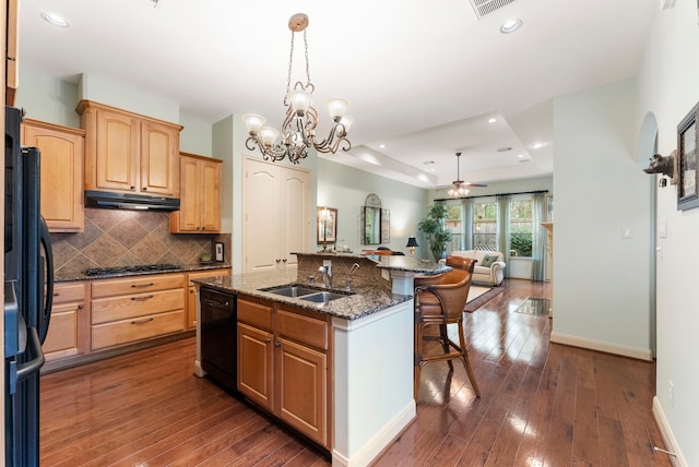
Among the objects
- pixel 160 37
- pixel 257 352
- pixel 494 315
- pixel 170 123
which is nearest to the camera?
pixel 257 352

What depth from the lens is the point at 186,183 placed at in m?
3.92

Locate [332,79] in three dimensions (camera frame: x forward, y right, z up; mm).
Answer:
(3236, -176, 1603)

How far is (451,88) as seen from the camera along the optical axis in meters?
3.38

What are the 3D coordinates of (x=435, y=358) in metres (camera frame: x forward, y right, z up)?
(2.29, 0.63, -0.92)

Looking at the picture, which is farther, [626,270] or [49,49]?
[626,270]

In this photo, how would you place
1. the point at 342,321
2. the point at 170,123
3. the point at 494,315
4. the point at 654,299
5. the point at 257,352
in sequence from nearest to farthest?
the point at 342,321, the point at 257,352, the point at 654,299, the point at 170,123, the point at 494,315

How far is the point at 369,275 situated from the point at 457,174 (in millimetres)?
7669

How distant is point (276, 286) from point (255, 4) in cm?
207

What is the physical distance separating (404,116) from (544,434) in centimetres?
359

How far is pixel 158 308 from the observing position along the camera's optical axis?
3451 millimetres

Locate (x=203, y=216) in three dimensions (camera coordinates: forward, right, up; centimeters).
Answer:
(409, -191, 22)

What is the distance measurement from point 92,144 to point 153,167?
1.86ft

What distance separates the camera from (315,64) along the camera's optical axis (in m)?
2.97

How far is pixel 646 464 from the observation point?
5.70 feet

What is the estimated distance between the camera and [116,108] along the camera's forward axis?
3.26 m

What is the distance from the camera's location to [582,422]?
6.89ft

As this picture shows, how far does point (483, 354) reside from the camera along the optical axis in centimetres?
328

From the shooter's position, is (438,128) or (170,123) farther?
(438,128)

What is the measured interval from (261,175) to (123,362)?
267 centimetres

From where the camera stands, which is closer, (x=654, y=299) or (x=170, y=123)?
(x=654, y=299)

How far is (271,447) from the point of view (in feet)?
6.16

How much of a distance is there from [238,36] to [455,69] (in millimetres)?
1979
